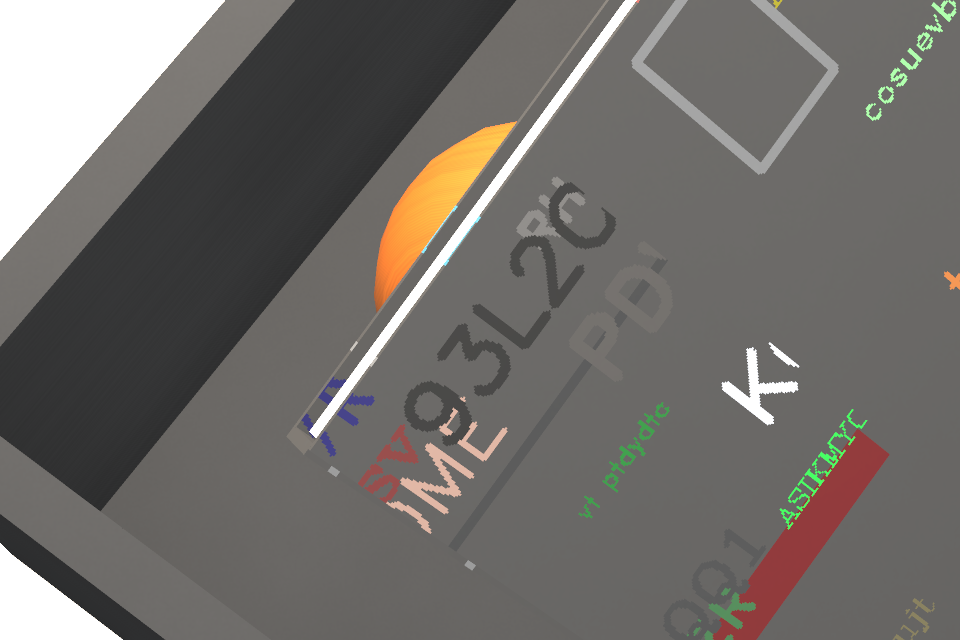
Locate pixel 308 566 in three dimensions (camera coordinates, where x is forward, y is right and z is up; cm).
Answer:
(48.6, -4.0, -5.8)

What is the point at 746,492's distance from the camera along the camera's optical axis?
0.309 meters

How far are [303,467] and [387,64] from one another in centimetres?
9.8

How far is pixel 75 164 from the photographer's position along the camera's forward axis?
0.523m

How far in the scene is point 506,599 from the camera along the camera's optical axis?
48.4 centimetres

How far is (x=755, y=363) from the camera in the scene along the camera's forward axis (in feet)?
1.001

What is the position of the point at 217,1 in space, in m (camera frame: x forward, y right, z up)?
(0.537, -0.068, 0.082)

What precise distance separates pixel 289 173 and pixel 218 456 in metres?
0.076

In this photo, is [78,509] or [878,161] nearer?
[878,161]

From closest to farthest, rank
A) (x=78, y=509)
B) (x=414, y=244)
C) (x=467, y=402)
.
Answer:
(x=467, y=402) < (x=78, y=509) < (x=414, y=244)

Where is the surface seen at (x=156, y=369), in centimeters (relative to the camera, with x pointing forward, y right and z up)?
(46.4, -7.2, -1.1)

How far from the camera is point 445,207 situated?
408 mm

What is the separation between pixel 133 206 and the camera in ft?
1.298

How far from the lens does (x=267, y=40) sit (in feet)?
1.324

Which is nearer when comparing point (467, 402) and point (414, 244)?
point (467, 402)

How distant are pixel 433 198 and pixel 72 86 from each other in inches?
6.14

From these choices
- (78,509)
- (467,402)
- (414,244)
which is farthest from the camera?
(414,244)

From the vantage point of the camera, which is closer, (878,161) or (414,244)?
(878,161)

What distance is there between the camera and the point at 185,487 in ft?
1.616

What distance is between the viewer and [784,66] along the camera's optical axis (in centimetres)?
29.7

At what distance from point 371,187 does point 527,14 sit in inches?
2.43

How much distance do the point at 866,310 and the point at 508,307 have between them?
0.187 ft

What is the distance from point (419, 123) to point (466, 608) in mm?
124
